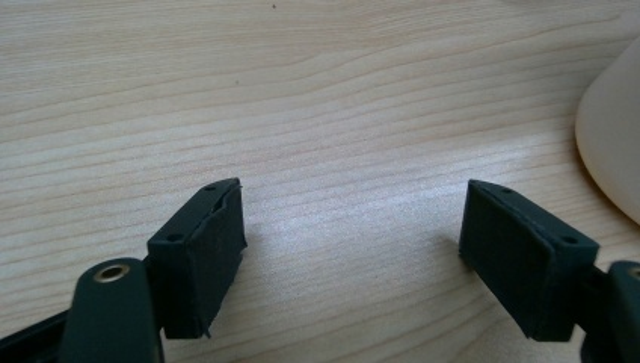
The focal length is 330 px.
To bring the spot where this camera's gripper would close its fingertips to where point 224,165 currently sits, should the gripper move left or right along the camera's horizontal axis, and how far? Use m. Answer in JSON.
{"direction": "left", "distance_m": 0.045}

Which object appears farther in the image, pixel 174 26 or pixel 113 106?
pixel 174 26

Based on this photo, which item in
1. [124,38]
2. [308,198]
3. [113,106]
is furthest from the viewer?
[124,38]

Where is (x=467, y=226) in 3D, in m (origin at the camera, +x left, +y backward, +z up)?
(-0.040, -0.088, -0.012)

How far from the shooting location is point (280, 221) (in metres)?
0.110

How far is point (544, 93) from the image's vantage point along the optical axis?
13.9cm

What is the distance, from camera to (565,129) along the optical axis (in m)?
0.129

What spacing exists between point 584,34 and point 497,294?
154 millimetres

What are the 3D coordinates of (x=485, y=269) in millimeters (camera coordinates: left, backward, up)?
(-41, -81, -22)

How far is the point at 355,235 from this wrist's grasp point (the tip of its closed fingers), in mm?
12

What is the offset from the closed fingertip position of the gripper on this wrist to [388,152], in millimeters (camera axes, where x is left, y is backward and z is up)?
(-16, -10, 19)

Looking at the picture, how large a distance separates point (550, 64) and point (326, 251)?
0.134 m

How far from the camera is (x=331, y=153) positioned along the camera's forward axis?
4.85 inches

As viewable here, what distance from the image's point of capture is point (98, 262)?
10.2 cm

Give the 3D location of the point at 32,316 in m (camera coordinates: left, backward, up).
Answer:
(0.084, -0.095, -0.039)

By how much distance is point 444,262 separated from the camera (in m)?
0.103

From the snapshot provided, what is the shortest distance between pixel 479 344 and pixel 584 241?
0.151 feet

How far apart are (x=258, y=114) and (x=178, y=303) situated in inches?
3.35

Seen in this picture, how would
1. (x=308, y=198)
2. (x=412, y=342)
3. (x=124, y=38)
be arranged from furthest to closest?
1. (x=124, y=38)
2. (x=308, y=198)
3. (x=412, y=342)

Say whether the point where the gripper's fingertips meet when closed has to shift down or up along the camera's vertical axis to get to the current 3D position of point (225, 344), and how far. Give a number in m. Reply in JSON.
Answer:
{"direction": "down", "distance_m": 0.038}

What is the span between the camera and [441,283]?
100 millimetres

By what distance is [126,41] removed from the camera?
154mm

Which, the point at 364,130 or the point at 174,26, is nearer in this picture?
the point at 364,130

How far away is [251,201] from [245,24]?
9.7cm

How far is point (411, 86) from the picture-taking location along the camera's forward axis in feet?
0.460

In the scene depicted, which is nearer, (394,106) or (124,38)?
(394,106)

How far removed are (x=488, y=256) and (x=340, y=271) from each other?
42 millimetres
